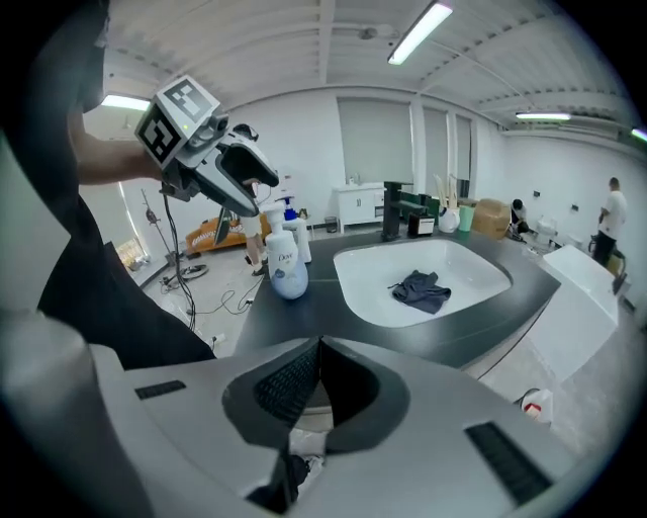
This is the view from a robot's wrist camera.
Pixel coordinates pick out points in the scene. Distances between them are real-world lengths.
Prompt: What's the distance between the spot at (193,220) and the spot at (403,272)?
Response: 3.82 meters

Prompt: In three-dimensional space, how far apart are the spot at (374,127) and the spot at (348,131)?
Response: 0.54 meters

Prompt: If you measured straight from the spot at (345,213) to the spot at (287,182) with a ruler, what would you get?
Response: 1.23 meters

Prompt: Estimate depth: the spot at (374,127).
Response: 2.32 meters

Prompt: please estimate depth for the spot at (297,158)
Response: 2.45 meters

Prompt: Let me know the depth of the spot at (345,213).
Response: 2.59 meters

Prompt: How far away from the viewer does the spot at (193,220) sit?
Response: 2.63 meters

